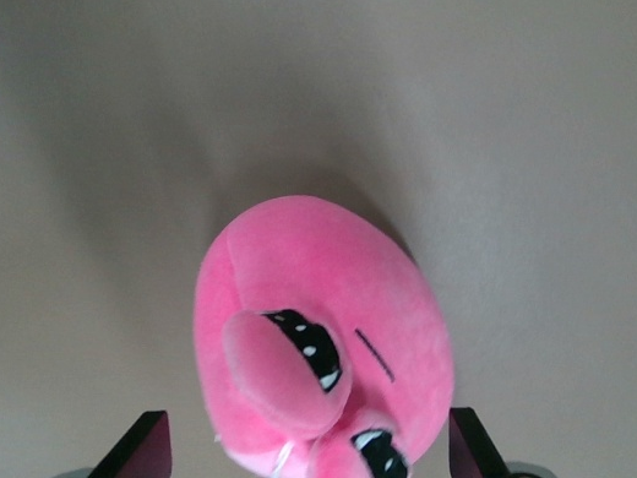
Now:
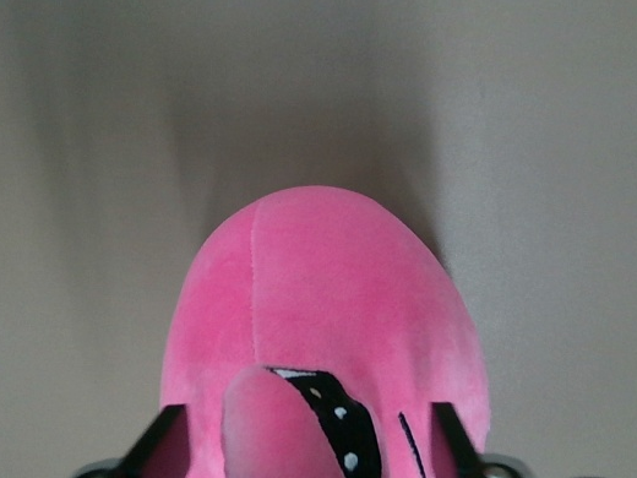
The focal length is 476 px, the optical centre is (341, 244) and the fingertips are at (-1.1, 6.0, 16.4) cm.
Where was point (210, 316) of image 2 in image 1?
[214, 303]
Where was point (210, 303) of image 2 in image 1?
[212, 295]
